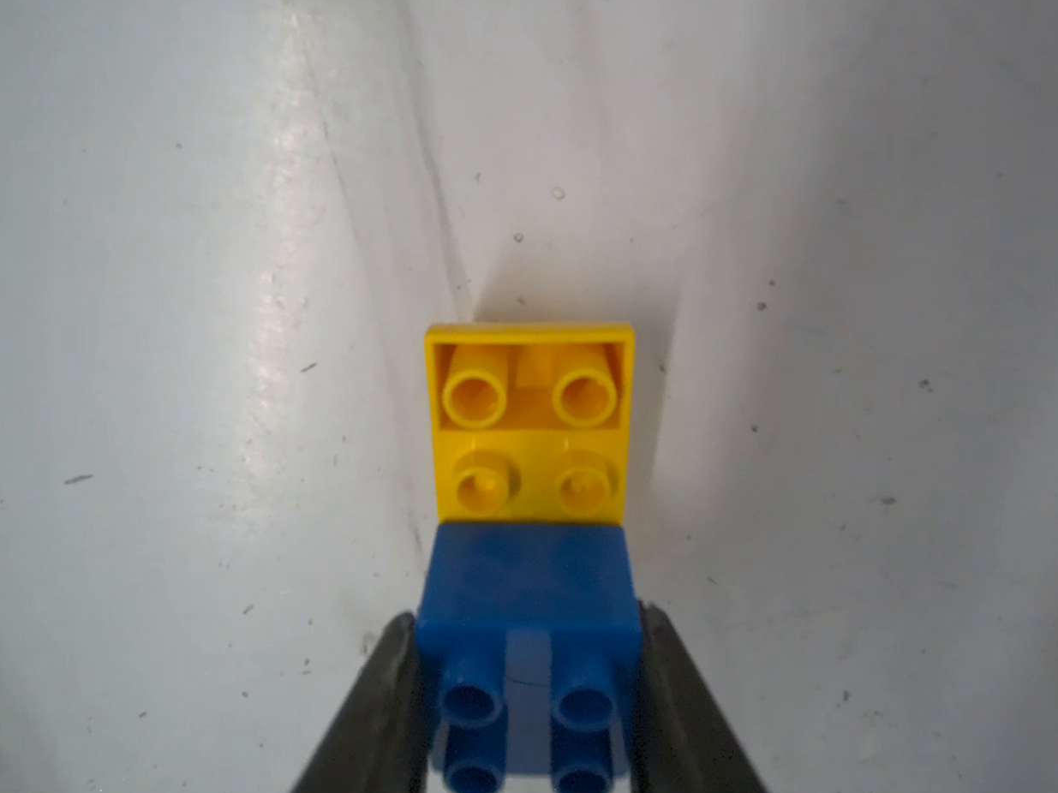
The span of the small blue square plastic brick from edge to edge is 29 mm.
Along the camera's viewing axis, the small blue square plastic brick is 76 mm out.
